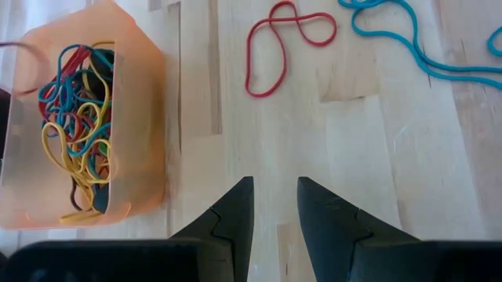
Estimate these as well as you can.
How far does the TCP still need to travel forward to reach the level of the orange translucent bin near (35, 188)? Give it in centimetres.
Something like 11.3 centimetres.

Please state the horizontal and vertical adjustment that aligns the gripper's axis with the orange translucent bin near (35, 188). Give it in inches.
The alignment correction needed for the orange translucent bin near (35, 188) in the gripper frame is 8.6 inches left and 2.6 inches down.

